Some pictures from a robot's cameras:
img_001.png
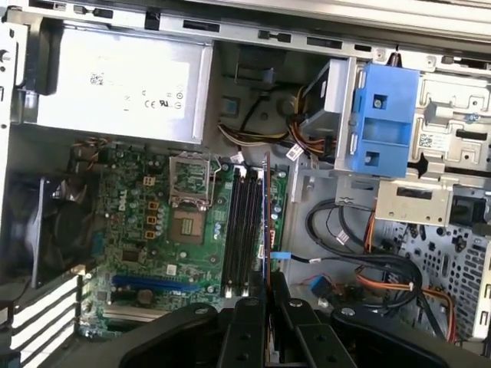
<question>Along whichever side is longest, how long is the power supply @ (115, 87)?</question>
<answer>10.9 centimetres</answer>
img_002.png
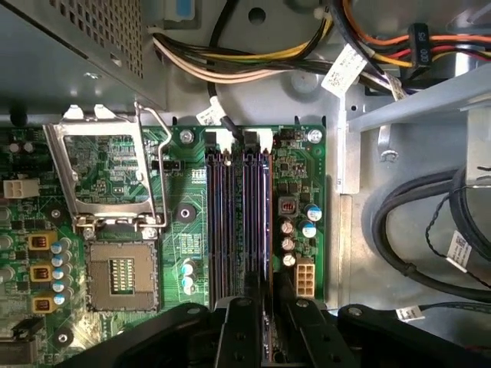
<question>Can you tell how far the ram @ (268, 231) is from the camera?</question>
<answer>15.7 centimetres</answer>
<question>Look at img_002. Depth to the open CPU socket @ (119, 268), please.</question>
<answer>17.6 centimetres</answer>
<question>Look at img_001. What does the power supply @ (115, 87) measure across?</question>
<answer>7.5 centimetres</answer>
